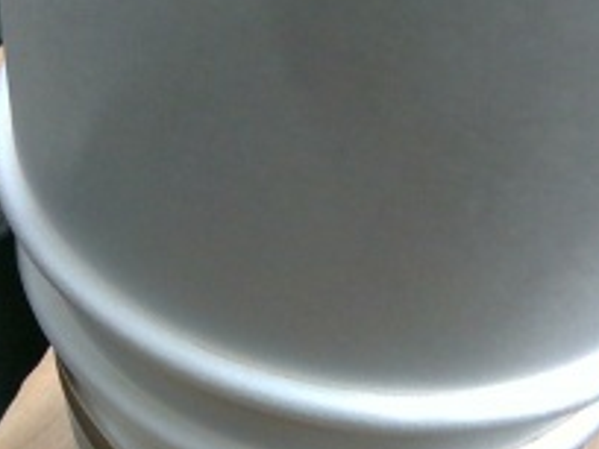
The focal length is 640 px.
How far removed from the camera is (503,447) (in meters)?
0.058

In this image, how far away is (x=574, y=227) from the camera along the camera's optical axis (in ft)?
0.141

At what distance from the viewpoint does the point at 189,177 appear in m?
0.043

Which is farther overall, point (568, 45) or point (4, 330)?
point (4, 330)

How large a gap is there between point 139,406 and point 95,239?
1.9cm

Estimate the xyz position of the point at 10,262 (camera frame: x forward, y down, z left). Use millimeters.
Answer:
(77, 5, 36)

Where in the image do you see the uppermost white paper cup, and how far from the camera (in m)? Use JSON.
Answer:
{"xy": [415, 101], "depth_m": 0.036}

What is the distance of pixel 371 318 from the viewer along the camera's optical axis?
47 mm

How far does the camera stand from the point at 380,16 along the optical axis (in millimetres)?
34

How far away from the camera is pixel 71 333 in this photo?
0.063 meters

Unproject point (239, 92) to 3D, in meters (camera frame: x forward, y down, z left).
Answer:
(0.038, -0.008, 0.004)

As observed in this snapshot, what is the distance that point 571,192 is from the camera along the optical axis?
1.61 inches

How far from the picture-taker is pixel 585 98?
3.7 centimetres

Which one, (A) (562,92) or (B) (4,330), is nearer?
(A) (562,92)

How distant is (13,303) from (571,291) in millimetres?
64

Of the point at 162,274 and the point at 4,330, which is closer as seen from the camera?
the point at 162,274

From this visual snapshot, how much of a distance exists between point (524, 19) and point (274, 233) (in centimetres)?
2.0
